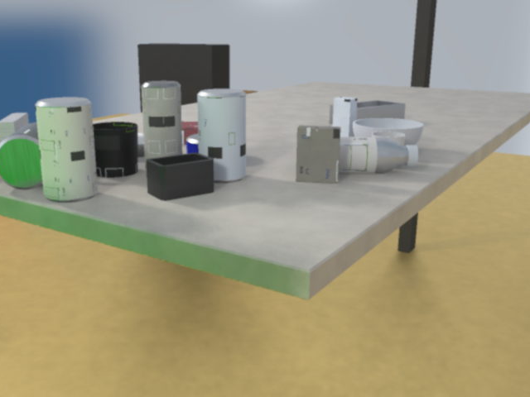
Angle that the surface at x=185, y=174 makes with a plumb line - 0°
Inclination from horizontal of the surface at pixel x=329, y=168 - 90°
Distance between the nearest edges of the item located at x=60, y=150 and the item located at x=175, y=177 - 6.3 centimetres
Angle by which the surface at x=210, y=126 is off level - 90°
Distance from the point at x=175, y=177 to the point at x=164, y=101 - 11.9 centimetres
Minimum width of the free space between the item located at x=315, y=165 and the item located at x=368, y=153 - 1.3 centimetres
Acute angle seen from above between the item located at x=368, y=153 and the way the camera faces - 90°
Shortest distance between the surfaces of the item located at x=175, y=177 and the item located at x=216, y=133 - 1.5 centimetres
